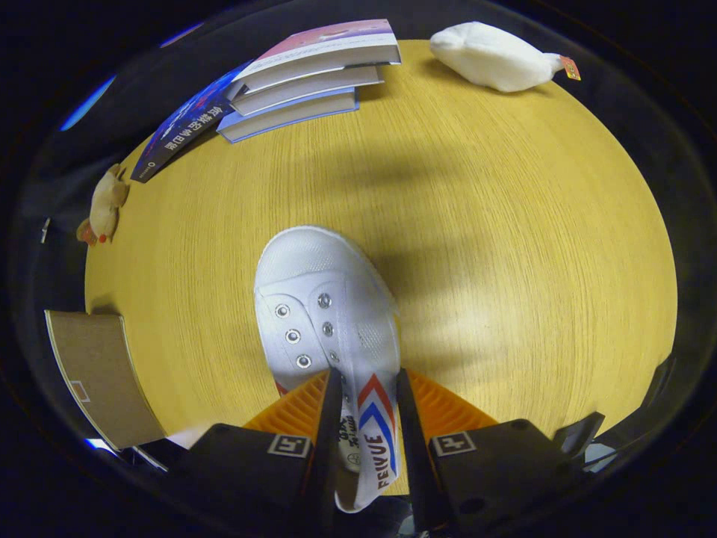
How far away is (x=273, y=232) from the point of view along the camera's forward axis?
20.7 centimetres

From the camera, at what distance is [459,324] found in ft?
0.52

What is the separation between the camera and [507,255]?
158 millimetres

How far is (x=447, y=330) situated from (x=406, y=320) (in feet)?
0.10

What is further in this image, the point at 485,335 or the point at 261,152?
the point at 261,152

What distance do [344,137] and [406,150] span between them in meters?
0.06

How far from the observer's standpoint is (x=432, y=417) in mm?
82

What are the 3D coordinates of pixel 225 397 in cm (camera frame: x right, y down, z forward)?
(-14.3, 15.2, 19.7)

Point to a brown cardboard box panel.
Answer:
[100,377]

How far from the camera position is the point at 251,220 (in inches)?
8.49

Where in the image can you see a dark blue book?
[182, 131]

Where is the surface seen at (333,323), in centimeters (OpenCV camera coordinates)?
(-1.4, 3.4, 13.0)

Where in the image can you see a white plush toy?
[492, 56]

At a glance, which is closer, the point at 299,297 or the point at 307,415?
the point at 307,415

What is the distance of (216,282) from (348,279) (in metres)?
0.16

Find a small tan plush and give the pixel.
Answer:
(104,205)

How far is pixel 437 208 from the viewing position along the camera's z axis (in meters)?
0.18

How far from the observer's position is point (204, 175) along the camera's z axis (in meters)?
0.25

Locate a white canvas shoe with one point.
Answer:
(324, 299)

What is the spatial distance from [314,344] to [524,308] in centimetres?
14.9

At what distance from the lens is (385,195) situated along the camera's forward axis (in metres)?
0.19

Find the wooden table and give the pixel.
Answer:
[500, 246]

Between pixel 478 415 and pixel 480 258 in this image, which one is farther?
pixel 480 258
